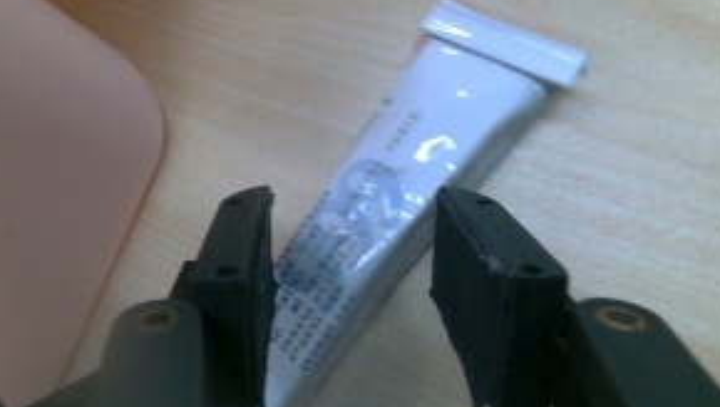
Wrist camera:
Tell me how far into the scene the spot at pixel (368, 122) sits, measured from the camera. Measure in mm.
124mm

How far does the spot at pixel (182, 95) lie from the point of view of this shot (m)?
0.136m

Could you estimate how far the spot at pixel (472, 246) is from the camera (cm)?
8.1cm

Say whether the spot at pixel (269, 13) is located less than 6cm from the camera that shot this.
no

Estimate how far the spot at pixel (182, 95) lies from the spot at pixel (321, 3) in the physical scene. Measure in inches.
1.7in

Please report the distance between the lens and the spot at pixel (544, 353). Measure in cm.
7.6cm

